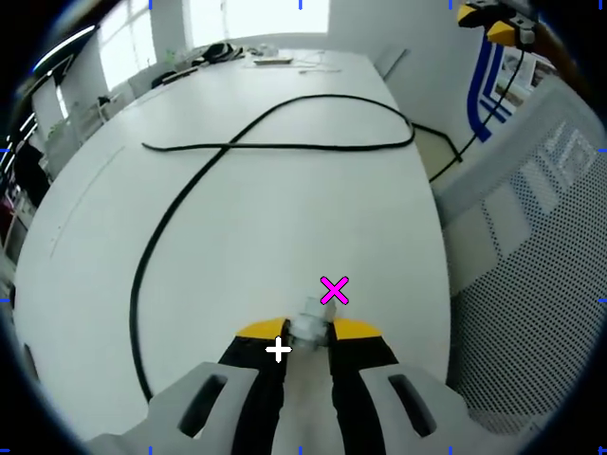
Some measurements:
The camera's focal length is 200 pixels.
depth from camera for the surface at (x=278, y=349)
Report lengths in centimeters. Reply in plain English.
Along the camera's viewing axis, the surface at (x=278, y=349) is 7.3 cm out.
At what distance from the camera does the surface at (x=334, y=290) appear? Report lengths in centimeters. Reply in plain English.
The surface at (x=334, y=290) appears at a camera distance of 13.7 cm.
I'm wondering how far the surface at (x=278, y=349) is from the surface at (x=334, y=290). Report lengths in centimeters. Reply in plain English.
The distance from the surface at (x=334, y=290) to the surface at (x=278, y=349) is 7.2 cm.
